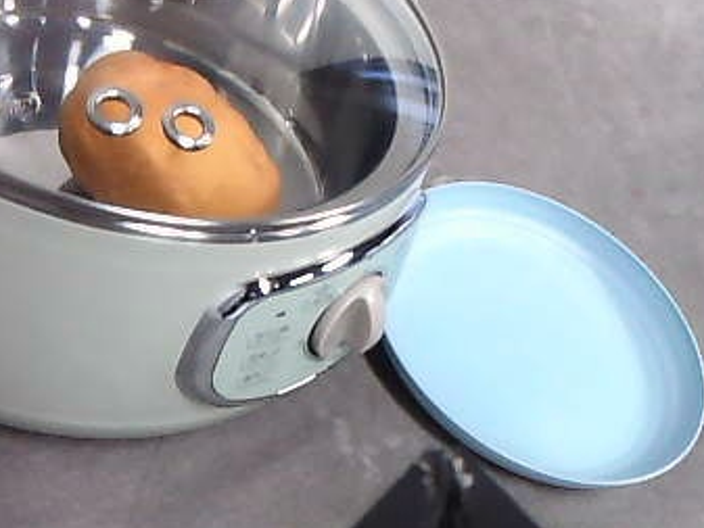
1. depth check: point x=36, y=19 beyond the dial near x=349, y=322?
yes
